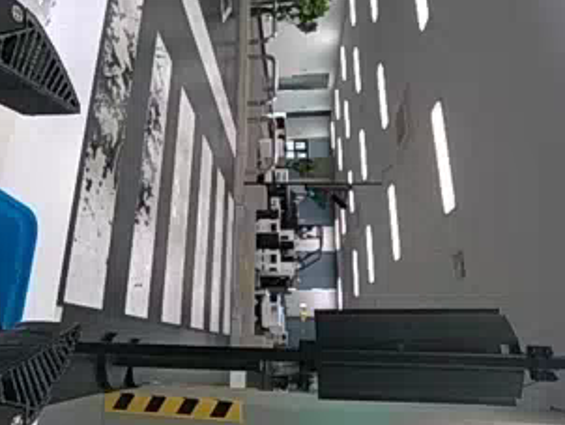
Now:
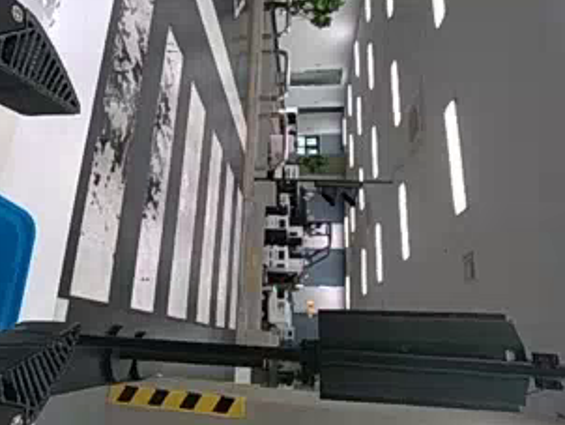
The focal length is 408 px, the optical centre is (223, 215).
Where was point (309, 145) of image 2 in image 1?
[298, 148]
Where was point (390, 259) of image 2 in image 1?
[381, 260]
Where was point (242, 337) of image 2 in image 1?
[236, 342]
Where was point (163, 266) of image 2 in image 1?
[157, 272]
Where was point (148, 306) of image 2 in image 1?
[142, 312]
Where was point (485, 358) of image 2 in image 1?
[479, 352]
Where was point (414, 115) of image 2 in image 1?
[401, 115]
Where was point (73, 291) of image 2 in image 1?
[67, 298]
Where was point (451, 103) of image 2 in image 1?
[438, 104]
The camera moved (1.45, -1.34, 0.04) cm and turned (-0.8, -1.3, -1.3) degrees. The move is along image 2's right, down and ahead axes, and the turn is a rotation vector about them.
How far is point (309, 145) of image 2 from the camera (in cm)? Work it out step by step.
Match in image 1: (298, 148)
Lens distortion: small
Without the rotation = (298, 148) rotated by (0.8, 1.3, 1.3) degrees = (309, 144)
Disparity in y = 144 - 145 = -1 px, too small to triangulate
Depth by eye ≈ 1056.3 cm
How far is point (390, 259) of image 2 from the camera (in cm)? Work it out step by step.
Match in image 1: (381, 260)
Lens distortion: small
Without the rotation = (381, 260) rotated by (0.8, 1.3, 1.3) degrees = (390, 258)
Disparity in y = 258 - 259 = -1 px, too small to triangulate
Depth by eye ≈ 768.3 cm
